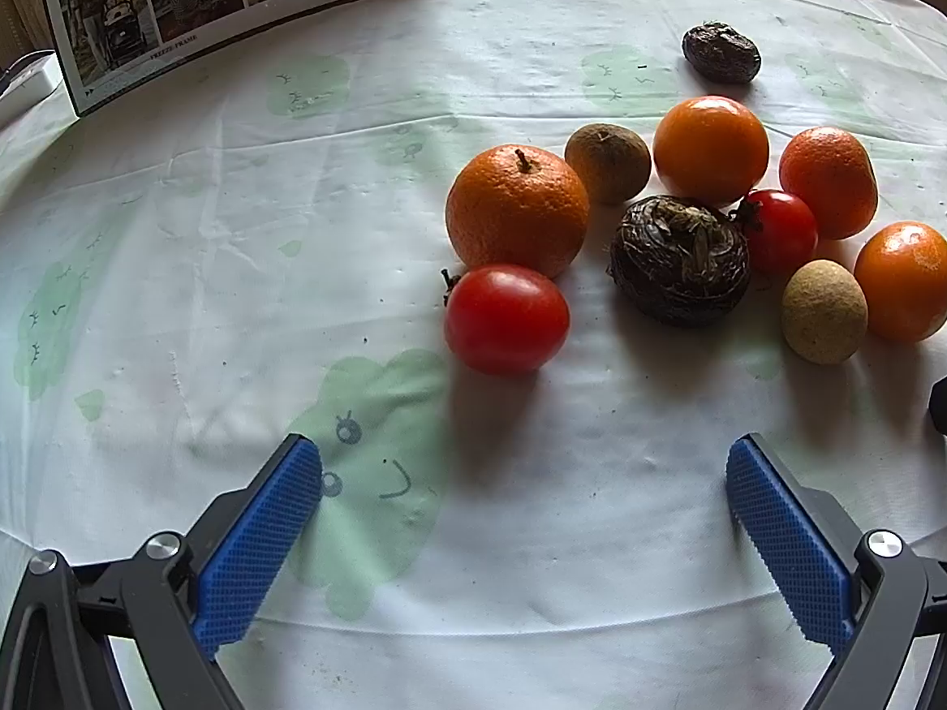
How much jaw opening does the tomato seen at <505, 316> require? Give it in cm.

It's about 2.8 centimetres across.

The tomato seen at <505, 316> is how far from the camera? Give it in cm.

10.7 centimetres from the camera.

